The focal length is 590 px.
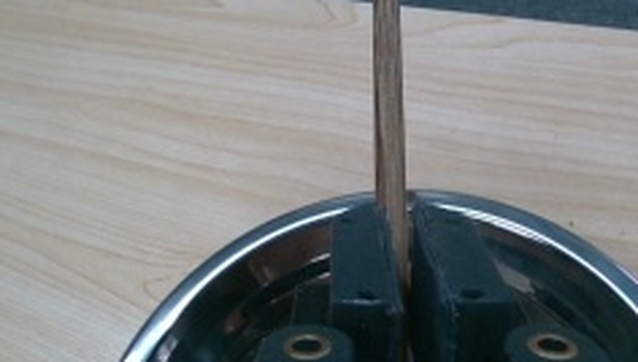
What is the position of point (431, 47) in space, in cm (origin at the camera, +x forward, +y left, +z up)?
(28.1, -5.4, 6.3)

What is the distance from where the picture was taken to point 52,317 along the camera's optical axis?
0.219 m

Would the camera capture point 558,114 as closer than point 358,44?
Yes

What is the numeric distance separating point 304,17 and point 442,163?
5.11 inches

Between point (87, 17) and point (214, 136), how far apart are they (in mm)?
151

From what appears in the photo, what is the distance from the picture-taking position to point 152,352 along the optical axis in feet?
0.469

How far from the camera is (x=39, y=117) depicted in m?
0.304

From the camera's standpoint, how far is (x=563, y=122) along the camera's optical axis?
233mm

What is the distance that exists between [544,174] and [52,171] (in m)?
0.214

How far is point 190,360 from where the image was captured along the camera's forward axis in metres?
0.150

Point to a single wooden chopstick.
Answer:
(387, 66)

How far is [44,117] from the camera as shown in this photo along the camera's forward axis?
303mm

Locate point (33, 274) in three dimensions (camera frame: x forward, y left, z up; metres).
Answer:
(0.235, 0.112, -0.037)

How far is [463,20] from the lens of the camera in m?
0.290

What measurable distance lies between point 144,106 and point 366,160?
120 millimetres

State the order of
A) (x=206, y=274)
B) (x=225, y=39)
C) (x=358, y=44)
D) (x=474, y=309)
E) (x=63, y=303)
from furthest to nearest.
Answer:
(x=225, y=39), (x=358, y=44), (x=63, y=303), (x=206, y=274), (x=474, y=309)

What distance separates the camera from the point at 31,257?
0.241 meters
